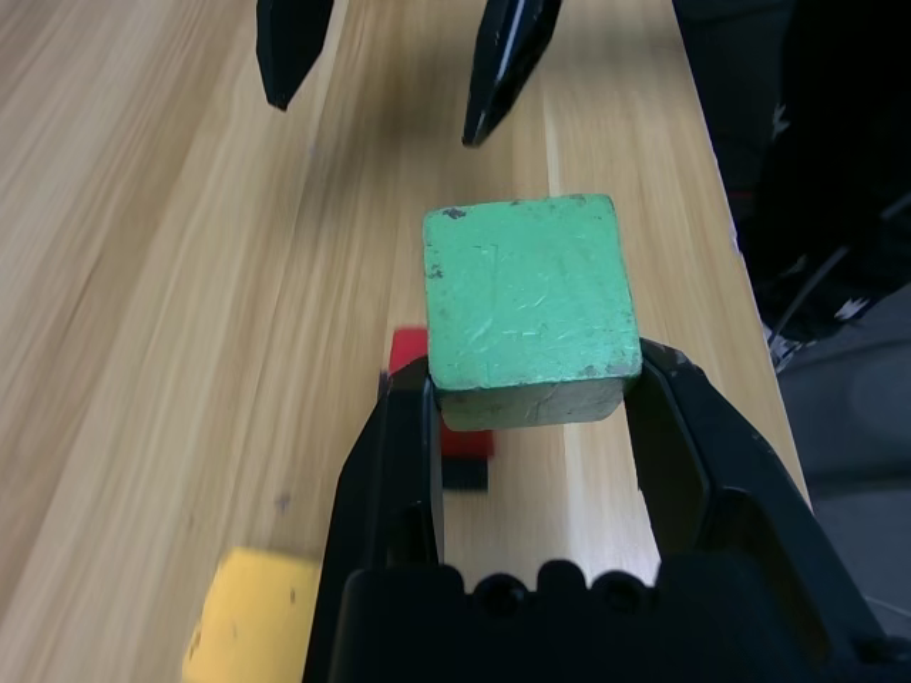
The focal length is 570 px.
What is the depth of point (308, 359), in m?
0.266
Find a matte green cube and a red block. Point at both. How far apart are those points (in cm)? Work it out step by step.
Matte green cube: pixel (533, 330), depth ≈ 11.4 cm
Red block: pixel (409, 340), depth ≈ 22.1 cm
Gap in the image plane ≈ 3.4 cm
Depth gap = 22.1 - 11.4 = 10.7 cm
Distance = sqrt(gap in the image plane^2 + depth gap^2) = sqrt(3.4^2 + 10.7^2) = 11.2 cm
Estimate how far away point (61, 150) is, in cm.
34.1
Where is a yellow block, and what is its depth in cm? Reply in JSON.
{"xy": [251, 636], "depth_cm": 17.5}
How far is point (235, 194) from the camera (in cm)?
31.7
